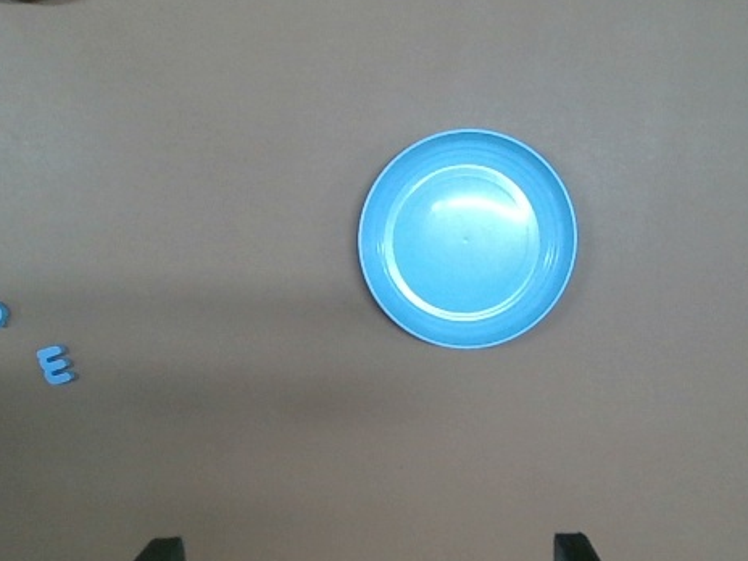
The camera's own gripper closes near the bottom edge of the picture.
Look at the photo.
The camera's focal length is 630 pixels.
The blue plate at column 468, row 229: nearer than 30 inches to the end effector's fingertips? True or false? true
